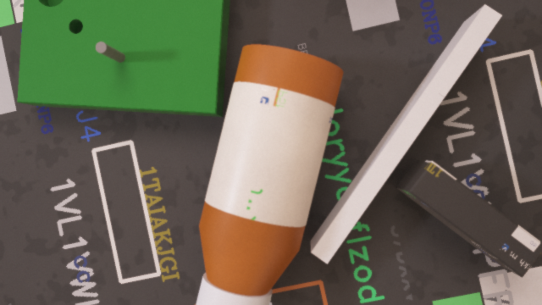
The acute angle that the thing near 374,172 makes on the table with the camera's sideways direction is 55 degrees.
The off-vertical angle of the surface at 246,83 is 48 degrees.
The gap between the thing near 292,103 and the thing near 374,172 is 0.005 m.
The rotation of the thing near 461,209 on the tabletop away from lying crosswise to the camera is 37 degrees.
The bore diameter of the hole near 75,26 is 0.007 m.
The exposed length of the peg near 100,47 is 0.019 m.
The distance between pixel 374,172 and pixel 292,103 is 0.046 m.
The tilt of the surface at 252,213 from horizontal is 1 degree.
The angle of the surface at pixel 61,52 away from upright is 90 degrees.
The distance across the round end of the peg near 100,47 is 0.005 m.
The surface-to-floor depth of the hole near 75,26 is 0.007 m.
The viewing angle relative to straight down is 4 degrees.
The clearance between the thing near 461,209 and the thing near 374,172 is 0.010 m.
